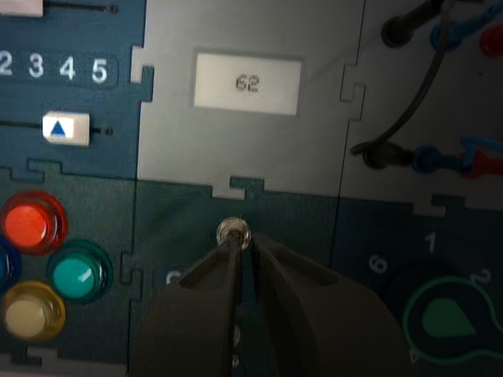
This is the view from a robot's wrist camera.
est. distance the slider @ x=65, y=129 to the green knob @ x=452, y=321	0.192 m
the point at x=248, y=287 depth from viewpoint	0.173 m
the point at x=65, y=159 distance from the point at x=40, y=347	0.101 m
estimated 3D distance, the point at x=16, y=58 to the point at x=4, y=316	0.126 m
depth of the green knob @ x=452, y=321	0.160 m
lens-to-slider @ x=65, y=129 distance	0.142 m
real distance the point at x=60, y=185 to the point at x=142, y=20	0.088 m
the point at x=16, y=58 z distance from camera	0.149 m
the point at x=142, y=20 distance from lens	0.153 m
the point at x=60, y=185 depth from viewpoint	0.159 m
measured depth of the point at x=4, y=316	0.157 m
